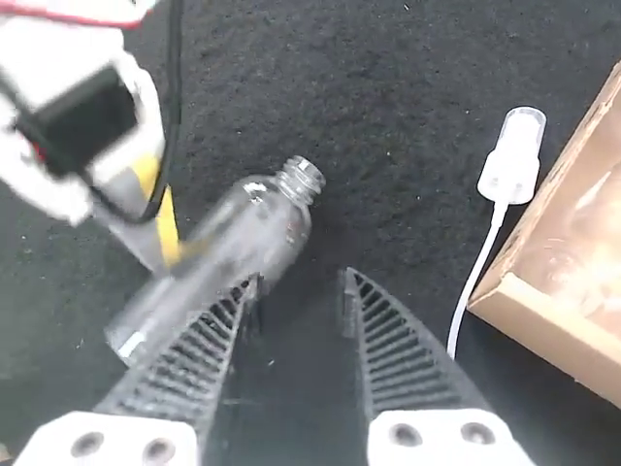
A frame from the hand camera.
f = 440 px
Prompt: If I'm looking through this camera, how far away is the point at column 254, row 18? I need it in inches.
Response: Maybe 10.1 inches.

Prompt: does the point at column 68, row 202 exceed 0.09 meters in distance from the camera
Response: Yes

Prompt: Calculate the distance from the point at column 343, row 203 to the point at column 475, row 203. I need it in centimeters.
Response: Straight line: 6.1 centimeters.

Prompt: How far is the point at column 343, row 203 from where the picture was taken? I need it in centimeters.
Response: It's about 21.2 centimeters away.

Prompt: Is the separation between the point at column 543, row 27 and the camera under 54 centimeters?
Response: Yes

